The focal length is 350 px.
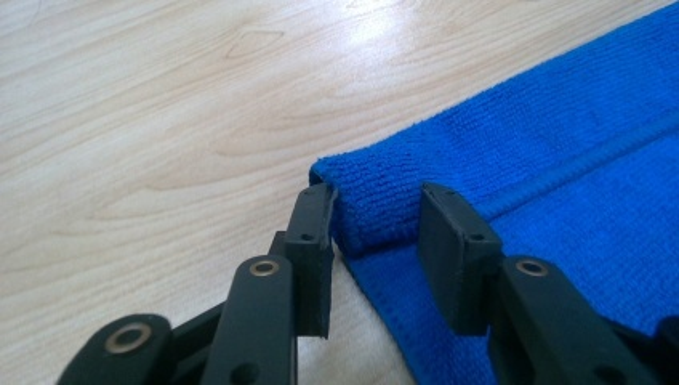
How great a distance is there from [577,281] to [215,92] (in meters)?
0.154

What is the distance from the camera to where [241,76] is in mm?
163

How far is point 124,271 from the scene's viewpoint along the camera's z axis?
0.398 feet

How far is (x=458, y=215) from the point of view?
0.270 feet

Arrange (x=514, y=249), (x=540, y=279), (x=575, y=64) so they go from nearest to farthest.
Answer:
1. (x=540, y=279)
2. (x=514, y=249)
3. (x=575, y=64)

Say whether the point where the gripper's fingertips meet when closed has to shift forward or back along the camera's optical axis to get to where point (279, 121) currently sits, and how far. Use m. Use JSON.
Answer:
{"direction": "forward", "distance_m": 0.035}

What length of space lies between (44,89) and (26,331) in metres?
0.115

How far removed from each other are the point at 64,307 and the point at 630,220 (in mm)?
180

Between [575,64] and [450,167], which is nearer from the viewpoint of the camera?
[450,167]

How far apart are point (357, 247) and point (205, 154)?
3.20 inches

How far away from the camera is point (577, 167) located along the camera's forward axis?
0.112 meters

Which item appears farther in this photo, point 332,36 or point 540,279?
point 332,36

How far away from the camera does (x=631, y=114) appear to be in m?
0.129

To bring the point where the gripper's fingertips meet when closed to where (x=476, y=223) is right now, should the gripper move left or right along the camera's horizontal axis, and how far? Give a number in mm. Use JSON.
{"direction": "right", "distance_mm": 21}

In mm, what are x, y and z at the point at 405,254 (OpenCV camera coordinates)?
(19, 18, 99)

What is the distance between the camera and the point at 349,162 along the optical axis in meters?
0.104

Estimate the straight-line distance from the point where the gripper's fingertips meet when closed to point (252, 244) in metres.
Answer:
0.043

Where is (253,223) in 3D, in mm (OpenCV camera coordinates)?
(-32, 11, 127)

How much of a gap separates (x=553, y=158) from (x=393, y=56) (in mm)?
84

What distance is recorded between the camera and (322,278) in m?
0.074

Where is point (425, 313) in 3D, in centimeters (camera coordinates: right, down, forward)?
(2.2, 3.1, 9.0)

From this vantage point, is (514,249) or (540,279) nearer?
(540,279)

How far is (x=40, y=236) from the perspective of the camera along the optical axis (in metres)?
0.129

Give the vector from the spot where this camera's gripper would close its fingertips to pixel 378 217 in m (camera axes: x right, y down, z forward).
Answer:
(0.001, -0.001, -0.015)

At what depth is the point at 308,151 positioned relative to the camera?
14.1 cm

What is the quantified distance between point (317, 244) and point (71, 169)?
0.130 metres

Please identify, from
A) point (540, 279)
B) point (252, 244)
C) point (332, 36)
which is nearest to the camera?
point (540, 279)
